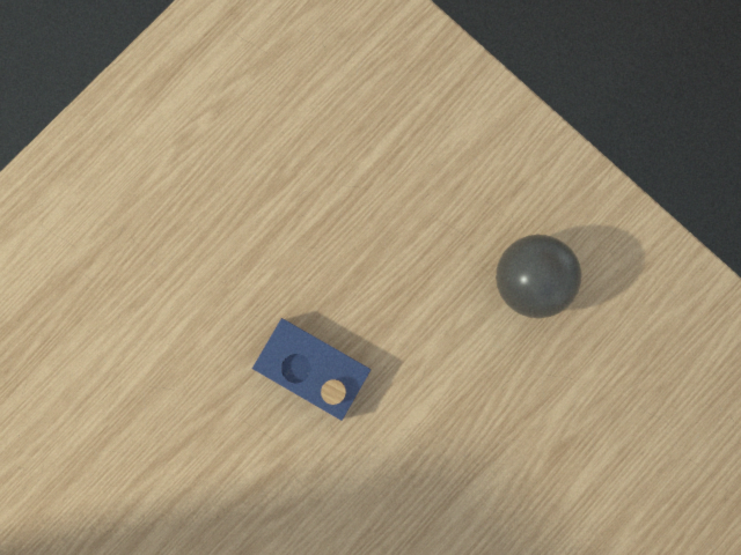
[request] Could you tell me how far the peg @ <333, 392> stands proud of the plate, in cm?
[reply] ~0.8 centimetres
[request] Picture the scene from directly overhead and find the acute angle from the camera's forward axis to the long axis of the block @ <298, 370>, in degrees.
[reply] ~61°
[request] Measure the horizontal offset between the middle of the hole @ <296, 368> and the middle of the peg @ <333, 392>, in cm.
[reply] ~3.0 centimetres
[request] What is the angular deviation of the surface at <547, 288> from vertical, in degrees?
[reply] ~67°
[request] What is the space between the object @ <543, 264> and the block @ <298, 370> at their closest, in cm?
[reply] ~10.1 centimetres
